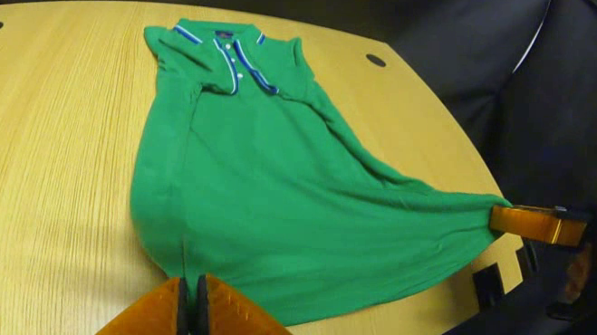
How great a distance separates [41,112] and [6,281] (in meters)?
0.224

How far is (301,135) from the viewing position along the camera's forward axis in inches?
15.12

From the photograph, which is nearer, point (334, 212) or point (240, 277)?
point (240, 277)

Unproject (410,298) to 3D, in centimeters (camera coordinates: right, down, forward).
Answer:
(15.8, 17.7, 31.7)

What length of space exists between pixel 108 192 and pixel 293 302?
0.207 m

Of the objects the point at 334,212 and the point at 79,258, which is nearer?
the point at 79,258

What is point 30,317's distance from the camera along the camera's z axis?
121 millimetres

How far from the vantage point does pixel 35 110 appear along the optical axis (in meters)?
0.226

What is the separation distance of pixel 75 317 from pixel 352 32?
85.5 cm

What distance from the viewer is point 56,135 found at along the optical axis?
223mm

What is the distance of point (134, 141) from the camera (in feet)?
0.870

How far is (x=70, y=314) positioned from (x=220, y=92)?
342 mm

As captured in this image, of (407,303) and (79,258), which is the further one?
(407,303)

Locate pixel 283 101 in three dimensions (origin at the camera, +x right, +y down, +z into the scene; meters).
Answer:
(-0.019, -0.107, 0.413)

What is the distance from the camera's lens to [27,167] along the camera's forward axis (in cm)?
18.6

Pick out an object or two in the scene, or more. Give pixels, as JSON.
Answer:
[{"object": "green shirt", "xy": [268, 205]}]

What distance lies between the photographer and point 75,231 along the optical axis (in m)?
0.181

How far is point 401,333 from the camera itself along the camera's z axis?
28.3 cm
